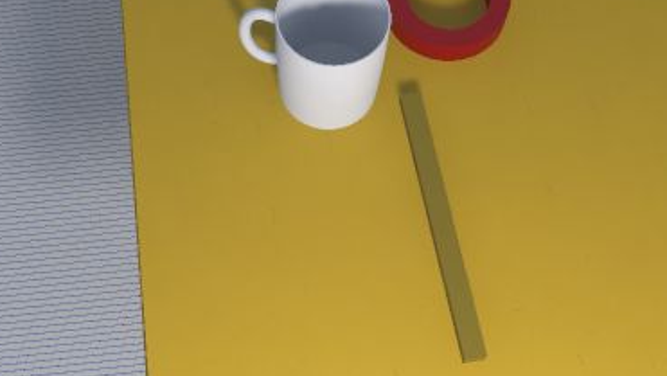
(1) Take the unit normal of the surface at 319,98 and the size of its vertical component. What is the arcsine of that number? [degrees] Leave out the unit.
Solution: 2
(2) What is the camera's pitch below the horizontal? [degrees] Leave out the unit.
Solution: 66
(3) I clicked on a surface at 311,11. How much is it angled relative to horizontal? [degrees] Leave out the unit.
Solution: 89
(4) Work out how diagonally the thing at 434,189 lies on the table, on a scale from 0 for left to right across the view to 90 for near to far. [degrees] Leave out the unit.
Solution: 79
